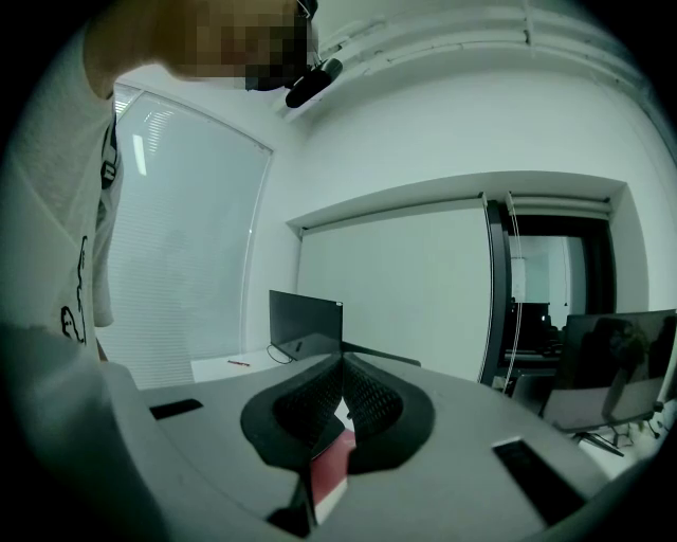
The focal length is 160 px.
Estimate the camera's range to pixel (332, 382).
8 cm.

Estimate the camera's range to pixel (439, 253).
72 cm.

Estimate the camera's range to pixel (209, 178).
83 cm.

